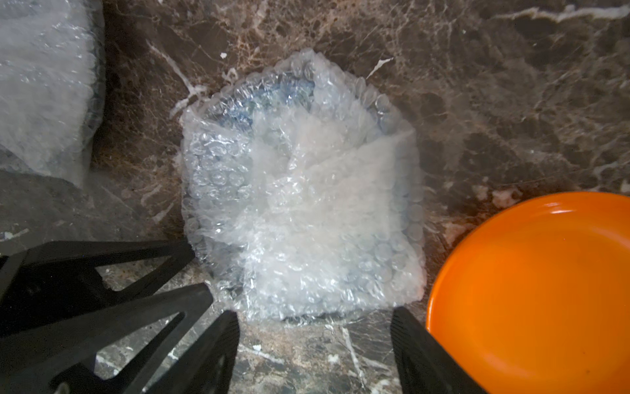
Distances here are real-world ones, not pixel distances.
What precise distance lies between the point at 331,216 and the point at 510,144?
0.386ft

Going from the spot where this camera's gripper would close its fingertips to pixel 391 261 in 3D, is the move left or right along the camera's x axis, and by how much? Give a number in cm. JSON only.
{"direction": "right", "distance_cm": 4.3}

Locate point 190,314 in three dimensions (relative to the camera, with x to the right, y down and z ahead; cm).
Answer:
(-7.0, 6.3, 12.5)

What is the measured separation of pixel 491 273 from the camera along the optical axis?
14.4 cm

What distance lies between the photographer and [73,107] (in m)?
0.141

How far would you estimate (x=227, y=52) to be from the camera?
0.147 m

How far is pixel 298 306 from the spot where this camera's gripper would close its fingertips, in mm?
30

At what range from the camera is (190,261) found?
167mm

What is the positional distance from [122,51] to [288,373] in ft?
0.848

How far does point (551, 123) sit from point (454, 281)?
10.4 centimetres

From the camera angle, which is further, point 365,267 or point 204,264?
point 204,264

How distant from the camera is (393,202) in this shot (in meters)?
0.121

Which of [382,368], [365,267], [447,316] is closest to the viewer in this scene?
[365,267]

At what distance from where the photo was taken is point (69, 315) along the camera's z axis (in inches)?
5.36

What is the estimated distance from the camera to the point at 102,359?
0.667 ft

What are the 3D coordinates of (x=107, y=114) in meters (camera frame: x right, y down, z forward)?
(-0.155, -0.057, 0.165)

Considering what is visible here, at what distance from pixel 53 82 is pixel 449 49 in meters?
0.243

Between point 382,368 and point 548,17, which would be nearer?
point 548,17

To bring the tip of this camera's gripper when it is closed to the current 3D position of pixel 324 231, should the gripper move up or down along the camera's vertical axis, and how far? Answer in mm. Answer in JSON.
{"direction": "up", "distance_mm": 32}

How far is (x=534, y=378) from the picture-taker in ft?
0.497

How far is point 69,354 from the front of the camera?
3.41 inches

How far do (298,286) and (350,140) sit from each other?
3.14 inches

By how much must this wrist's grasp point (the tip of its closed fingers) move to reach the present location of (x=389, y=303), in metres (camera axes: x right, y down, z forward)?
(0.042, 0.006, 0.028)

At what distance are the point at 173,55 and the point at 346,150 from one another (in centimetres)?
13.7

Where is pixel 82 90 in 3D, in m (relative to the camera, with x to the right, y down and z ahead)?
(-0.148, -0.063, 0.141)

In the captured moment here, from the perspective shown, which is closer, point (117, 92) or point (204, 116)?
point (204, 116)

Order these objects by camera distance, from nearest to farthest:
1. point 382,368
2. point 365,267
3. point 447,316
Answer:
point 365,267
point 447,316
point 382,368
